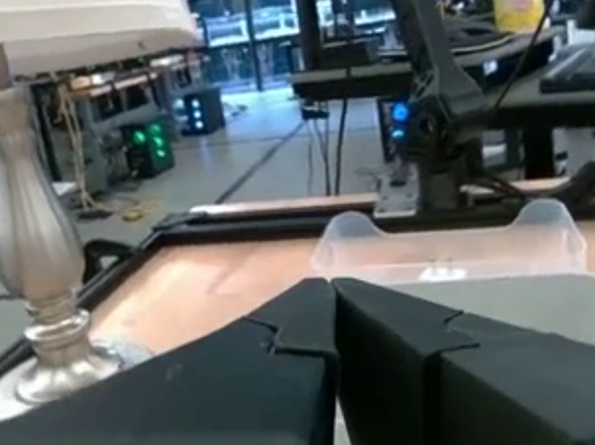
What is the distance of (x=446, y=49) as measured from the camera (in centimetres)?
73.2

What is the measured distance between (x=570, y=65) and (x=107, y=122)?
3.76 m

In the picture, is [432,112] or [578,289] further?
[432,112]

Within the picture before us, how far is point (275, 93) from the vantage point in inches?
191.70

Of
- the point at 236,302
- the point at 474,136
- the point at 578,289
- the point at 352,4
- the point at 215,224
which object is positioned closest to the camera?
the point at 578,289

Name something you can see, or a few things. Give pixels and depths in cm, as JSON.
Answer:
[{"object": "bins", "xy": [525, 302], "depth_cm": 42.6}]

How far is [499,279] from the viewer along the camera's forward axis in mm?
426

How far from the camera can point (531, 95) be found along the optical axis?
3.935 ft

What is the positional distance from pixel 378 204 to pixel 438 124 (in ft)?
0.48

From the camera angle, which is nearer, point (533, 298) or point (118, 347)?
point (533, 298)

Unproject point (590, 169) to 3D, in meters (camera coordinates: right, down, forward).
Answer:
(0.330, -0.061, 0.732)

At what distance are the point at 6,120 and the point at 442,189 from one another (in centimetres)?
51.8

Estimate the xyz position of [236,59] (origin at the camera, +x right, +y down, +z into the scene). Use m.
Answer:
(-0.475, -1.258, 4.831)

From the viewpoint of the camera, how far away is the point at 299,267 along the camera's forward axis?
71.8cm

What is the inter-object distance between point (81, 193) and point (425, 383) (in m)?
4.35

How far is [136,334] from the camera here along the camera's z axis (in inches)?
24.20

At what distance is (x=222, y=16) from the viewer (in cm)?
474.2

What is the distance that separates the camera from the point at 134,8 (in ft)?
1.11
